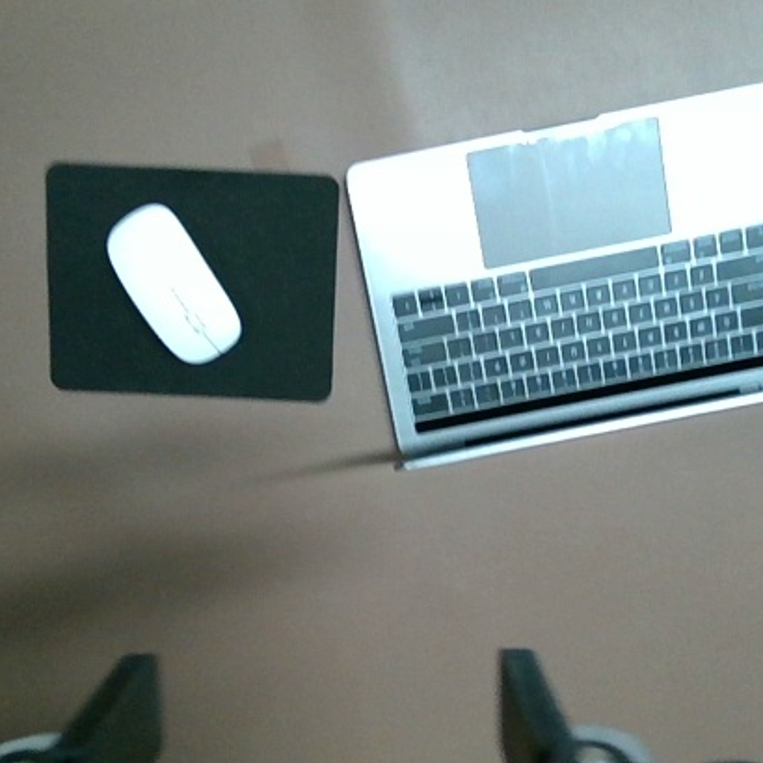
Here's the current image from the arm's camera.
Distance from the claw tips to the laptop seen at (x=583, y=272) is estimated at 0.410 meters.
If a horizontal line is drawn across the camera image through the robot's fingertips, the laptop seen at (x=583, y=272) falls above it.
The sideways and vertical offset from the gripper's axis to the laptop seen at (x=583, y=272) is 0.156 meters right and 0.126 meters up.
